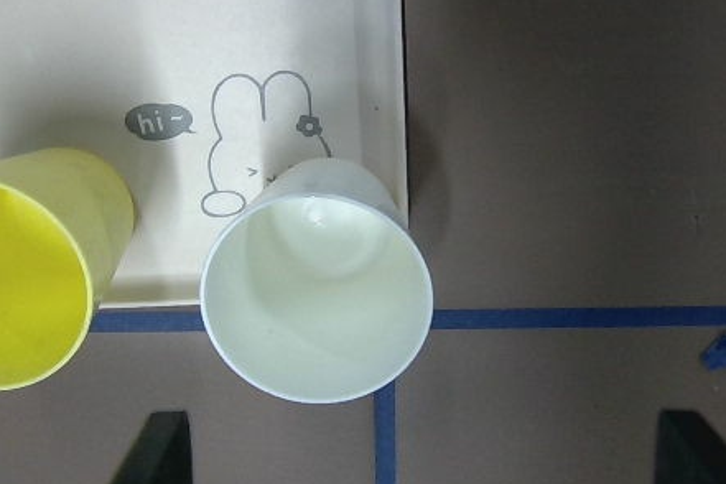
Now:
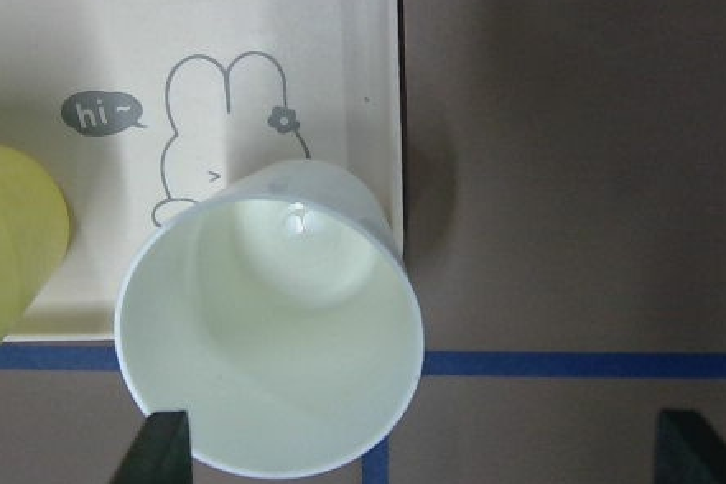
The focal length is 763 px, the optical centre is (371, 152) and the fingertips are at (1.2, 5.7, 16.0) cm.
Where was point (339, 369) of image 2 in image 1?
[364, 323]
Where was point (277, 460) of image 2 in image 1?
[316, 390]
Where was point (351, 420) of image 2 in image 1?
[376, 360]
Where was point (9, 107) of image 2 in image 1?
[81, 118]
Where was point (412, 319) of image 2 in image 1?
[423, 281]
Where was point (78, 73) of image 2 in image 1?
[138, 89]
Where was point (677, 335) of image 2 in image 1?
[625, 292]
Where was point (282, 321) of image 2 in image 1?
[317, 287]
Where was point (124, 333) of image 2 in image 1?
[206, 299]
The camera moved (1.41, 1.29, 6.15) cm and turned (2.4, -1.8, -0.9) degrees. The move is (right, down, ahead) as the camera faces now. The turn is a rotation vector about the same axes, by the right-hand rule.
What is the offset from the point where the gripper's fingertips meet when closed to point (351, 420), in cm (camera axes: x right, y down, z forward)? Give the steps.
Match in image 1: (376, 360)
Lens distortion: small
Corrected for the turn = (376, 360) rotated by (-2.4, 1.8, 0.9) degrees = (397, 395)
Disparity in x = 397 - 351 = 46 px
Pixels from centre = 397 - 371 = 26 px
Depth = (focal length · move right - pixels from centre · move ahead) / disparity = (763 · 1.41 - 26 · 6.15) / 46 = (1075.83 - 159.9) / 46 = 915.93 / 46 = 19.9 cm
Right of the camera = (x - centre x) · depth / focal length = (351 - 371) · 19.9 / 763 = -0.5 cm
Down from the camera = (y - centre y) · depth / focal length = (420 - 152) · 19.9 / 763 = 7.0 cm
From the fingertips = (right, down, depth) - fingertips = (-0.5, 7.0, 19.9) - (1.2, 5.7, 16.0) = (-1.7, 1.3, 3.9) cm
Would the fingertips close on that exact spot? no
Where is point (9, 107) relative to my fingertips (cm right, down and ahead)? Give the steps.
Match in image 1: (81, 118)
Lens distortion: small
Corrected for the turn = (81, 118) rotated by (-2.4, 1.8, 0.9) degrees = (109, 146)
Disparity in x = 109 - 9 = 100 px
Pixels from centre = 109 - 371 = -262 px
Depth = (focal length · move right - pixels from centre · move ahead) / disparity = (763 · 1.41 - (-262) · 6.15) / 100 = (1075.83 - (-1611.3)) / 100 = 2687.13 / 100 = 26.9 cm
Right of the camera = (x - centre x) · depth / focal length = (9 - 371) · 26.9 / 763 = -12.8 cm
Down from the camera = (y - centre y) · depth / focal length = (107 - 152) · 26.9 / 763 = -1.6 cm
From the fingertips = (right, down, depth) - fingertips = (-12.8, -1.6, 26.9) - (1.2, 5.7, 16.0) = (-14.0, -7.3, 10.9) cm
Would the fingertips close on that exact spot? no
